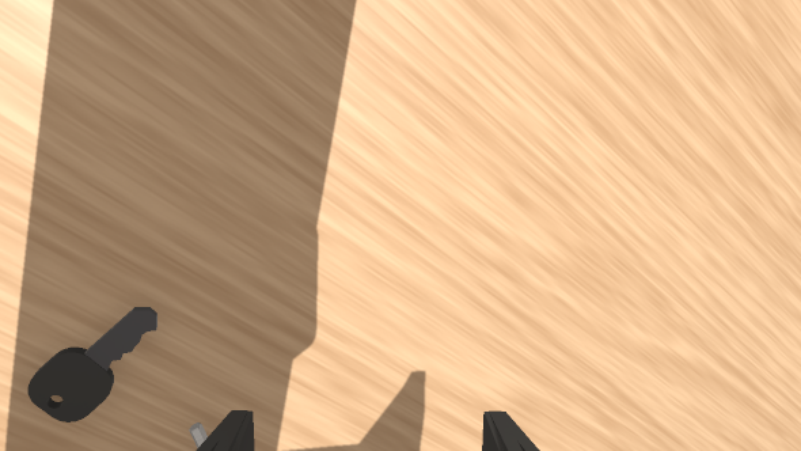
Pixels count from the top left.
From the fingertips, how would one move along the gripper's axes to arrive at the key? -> Left 8.0 cm, up 0.7 cm and forward 2.3 cm.
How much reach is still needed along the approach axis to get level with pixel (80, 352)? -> Approx. 2.4 cm.
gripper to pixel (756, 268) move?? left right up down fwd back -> Right 17.0 cm, up 1.2 cm and forward 10.4 cm.
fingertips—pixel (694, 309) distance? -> Approx. 16.7 cm.
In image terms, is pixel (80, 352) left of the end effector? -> Yep.
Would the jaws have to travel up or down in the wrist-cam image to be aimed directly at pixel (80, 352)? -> Up.
